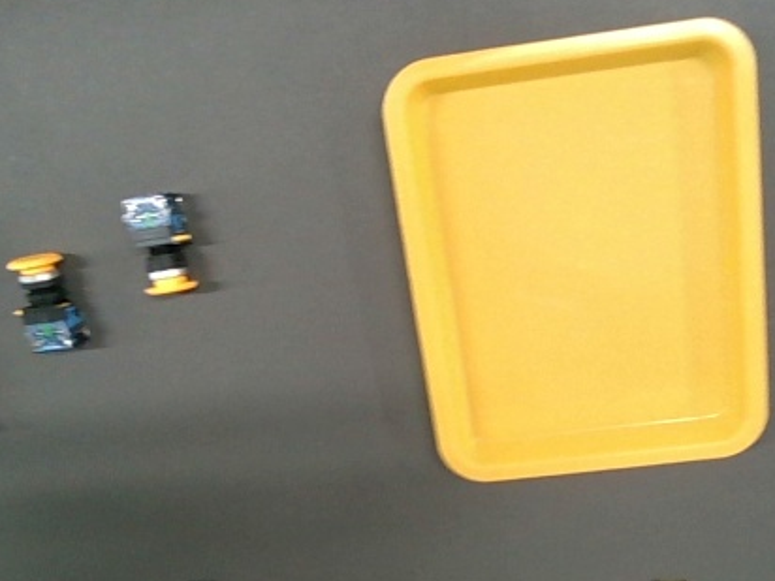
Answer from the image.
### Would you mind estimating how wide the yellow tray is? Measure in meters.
0.27 m

